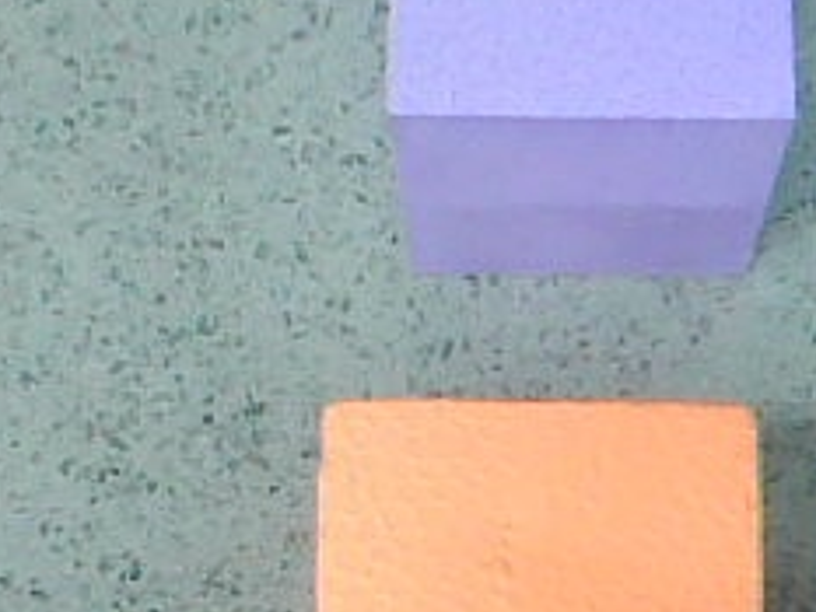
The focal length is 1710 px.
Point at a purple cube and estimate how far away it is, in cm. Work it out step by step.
Pixel: (590, 68)
Edge pixels: (393, 20), (789, 20)
Size in the image = 789 - 393 = 396 px
Real size ≈ 5.9 cm
Depth = focal length × real size / size in the image = 1710 × 5.9 / 396 = 25.5 cm
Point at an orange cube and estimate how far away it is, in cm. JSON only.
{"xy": [569, 543], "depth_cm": 22.9}
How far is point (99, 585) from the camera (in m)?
0.29
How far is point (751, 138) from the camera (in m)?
0.26
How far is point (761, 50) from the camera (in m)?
0.26
